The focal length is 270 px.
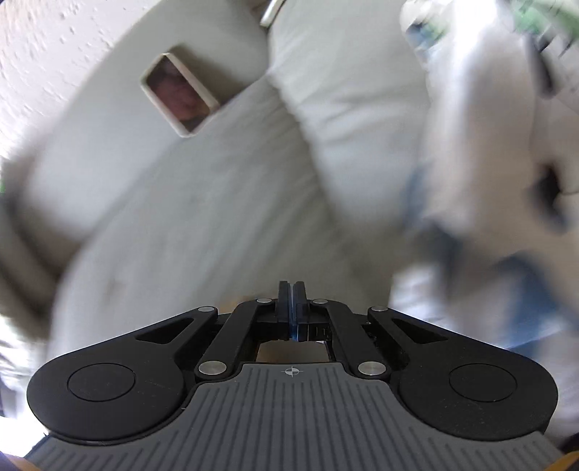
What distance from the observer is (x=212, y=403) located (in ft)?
0.15

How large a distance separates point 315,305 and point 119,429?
0.08m

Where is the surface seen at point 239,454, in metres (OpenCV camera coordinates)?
(-0.010, 0.037, 0.035)

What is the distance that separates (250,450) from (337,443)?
0.02 m

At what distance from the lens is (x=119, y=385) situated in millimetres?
46

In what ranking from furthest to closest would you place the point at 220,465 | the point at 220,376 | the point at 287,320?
the point at 287,320 > the point at 220,376 > the point at 220,465

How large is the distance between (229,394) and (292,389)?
0.045ft

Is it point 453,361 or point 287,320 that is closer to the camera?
point 453,361

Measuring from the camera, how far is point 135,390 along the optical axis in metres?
0.05

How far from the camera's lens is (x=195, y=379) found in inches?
2.21

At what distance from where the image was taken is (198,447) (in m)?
0.04

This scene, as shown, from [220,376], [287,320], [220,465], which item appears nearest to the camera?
[220,465]

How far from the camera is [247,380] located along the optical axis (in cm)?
5.5

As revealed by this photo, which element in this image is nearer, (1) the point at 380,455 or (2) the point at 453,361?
(1) the point at 380,455

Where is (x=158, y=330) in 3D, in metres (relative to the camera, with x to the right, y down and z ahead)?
(-0.043, 0.029, 0.074)

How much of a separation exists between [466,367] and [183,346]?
2.98 inches

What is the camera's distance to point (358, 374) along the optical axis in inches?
2.27

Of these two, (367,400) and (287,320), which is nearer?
(367,400)

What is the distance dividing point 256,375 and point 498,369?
0.205 ft

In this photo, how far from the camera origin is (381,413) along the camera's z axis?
4.4cm

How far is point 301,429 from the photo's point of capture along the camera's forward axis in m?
0.04

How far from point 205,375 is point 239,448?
0.91 inches

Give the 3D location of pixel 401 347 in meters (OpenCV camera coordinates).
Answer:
(0.029, 0.030, 0.066)
